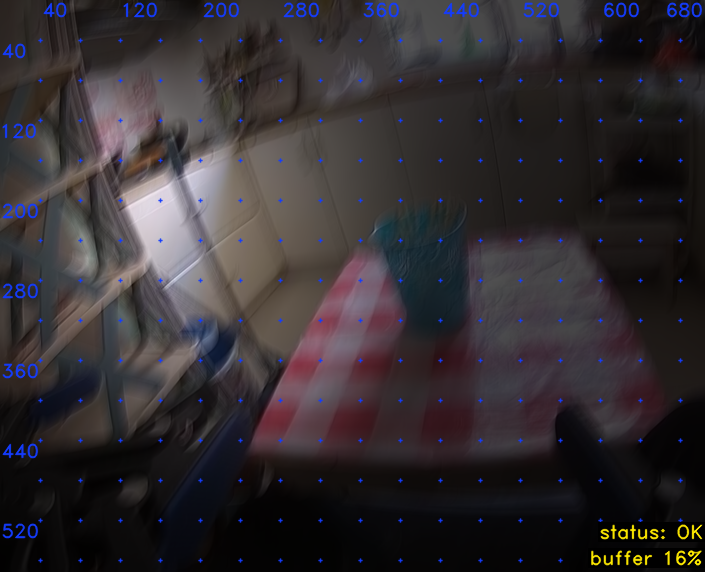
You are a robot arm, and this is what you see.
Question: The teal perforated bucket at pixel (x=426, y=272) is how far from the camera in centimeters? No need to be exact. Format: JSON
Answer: {"estimate_cm": 49}

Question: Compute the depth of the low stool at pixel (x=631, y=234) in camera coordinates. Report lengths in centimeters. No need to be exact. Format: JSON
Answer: {"estimate_cm": 91}

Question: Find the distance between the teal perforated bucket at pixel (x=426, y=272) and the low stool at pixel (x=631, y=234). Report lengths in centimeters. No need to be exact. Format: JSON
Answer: {"estimate_cm": 88}

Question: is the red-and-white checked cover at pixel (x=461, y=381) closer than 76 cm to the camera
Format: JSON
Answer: {"estimate": true}

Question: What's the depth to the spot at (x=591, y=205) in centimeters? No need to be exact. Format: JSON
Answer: {"estimate_cm": 124}

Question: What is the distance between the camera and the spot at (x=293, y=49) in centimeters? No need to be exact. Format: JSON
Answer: {"estimate_cm": 182}

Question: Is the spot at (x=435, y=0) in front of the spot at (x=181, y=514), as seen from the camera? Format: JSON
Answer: {"estimate": false}

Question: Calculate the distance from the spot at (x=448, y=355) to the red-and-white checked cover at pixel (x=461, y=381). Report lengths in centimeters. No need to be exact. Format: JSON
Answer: {"estimate_cm": 6}

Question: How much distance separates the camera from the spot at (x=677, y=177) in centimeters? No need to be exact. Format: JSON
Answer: {"estimate_cm": 90}

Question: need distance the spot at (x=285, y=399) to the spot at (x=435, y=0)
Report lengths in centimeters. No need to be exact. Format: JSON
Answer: {"estimate_cm": 197}

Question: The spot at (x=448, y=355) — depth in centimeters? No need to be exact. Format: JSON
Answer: {"estimate_cm": 49}

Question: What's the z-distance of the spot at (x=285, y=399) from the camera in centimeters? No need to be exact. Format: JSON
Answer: {"estimate_cm": 50}

